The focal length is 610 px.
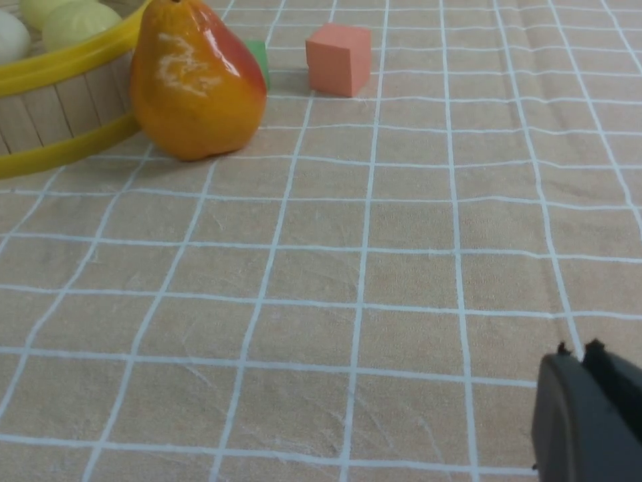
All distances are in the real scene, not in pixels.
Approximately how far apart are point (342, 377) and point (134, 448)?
9.1cm

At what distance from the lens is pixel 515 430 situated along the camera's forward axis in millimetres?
243

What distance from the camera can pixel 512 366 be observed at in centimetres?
26.5

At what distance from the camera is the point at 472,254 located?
1.050 ft

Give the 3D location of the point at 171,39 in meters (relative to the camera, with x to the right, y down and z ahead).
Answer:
(-0.083, -0.112, 0.344)

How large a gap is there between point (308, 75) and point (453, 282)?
218 millimetres

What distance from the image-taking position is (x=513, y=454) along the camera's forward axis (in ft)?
0.770

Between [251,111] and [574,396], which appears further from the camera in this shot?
[251,111]

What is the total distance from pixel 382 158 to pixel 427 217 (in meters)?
0.064

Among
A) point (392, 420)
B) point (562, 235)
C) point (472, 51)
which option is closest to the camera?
point (392, 420)

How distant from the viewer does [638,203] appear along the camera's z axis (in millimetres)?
341

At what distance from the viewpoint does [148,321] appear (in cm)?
30.0

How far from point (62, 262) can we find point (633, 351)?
29.1cm

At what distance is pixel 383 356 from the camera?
0.901 ft

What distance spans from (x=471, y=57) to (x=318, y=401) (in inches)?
13.35

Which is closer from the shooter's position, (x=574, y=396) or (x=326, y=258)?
(x=574, y=396)

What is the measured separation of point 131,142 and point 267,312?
0.192m

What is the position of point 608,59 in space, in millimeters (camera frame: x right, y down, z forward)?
(224, -142, 473)

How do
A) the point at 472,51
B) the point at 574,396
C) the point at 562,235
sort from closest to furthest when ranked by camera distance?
the point at 574,396 < the point at 562,235 < the point at 472,51

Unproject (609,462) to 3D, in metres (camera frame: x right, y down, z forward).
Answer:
(0.038, 0.029, 0.080)

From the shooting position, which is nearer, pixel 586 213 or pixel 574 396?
pixel 574 396

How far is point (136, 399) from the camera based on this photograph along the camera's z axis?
10.51 inches

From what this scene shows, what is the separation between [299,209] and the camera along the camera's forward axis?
1.178ft
